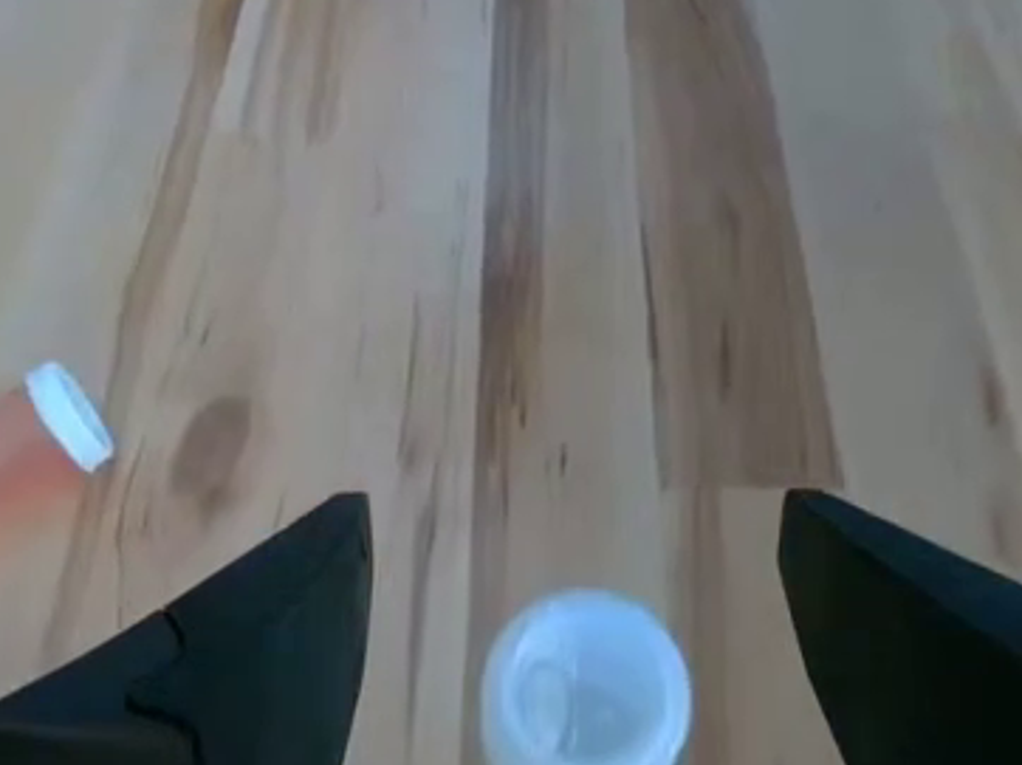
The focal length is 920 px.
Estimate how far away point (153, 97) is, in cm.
29.6
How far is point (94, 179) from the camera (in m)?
0.277
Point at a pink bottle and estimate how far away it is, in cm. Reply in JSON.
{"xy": [23, 450], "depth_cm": 20.9}
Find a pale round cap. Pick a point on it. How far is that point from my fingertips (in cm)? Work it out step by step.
Where the fingertips would meet: pixel (594, 529), depth ≈ 10.9 cm
Pale round cap: pixel (63, 402), depth ≈ 20.8 cm
Ahead = object depth - fingertip depth = 20.8 - 10.9 = 9.9 cm
Right of the fingertips ≈ -11.1 cm
Down from the fingertips ≈ -1.2 cm
Distance = sqrt(ahead^2 + right^2 + down^2) = sqrt(9.9^2 + (-11.1)^2 + (-1.2)^2) = 14.9 cm
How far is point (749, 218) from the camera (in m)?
0.263
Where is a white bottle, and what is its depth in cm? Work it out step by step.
Pixel: (582, 684)
Edge pixels: (481, 719), (690, 719)
Span in the image = 690 - 481 = 209 px
Actual span ≈ 3.1 cm
Depth = focal length * actual span / span in the image = 920 * 3.1 / 209 = 13.6 cm
